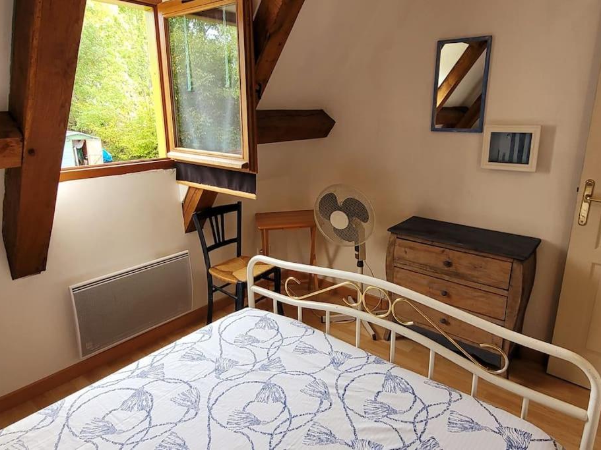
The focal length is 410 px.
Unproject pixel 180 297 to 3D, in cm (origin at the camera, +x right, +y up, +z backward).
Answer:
(-84, -51, -294)

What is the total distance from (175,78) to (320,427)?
216 cm

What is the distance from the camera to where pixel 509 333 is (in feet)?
4.27

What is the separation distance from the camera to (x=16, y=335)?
2287mm

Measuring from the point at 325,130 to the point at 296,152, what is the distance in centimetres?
33

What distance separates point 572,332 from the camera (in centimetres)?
230

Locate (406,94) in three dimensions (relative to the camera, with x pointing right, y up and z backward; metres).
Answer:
(0.73, 0.90, -2.84)

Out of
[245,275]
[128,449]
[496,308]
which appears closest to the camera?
[128,449]

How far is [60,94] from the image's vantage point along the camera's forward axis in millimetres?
1724

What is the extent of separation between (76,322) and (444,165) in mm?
2485

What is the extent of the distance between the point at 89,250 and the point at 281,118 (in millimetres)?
1479

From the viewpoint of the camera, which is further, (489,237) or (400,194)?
(400,194)

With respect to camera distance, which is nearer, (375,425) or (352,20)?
(375,425)

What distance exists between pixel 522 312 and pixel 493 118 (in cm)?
117

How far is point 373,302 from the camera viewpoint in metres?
3.35

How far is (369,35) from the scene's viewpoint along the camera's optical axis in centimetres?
281

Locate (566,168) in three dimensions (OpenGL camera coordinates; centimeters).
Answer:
(150, 32, -229)

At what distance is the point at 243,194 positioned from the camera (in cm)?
238

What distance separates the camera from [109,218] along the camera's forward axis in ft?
8.32

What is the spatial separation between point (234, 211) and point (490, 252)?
5.97 feet

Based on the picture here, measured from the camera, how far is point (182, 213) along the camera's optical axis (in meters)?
2.92

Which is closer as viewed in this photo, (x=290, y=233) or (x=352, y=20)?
(x=352, y=20)

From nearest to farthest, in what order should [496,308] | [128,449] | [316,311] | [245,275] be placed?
[128,449] → [496,308] → [245,275] → [316,311]
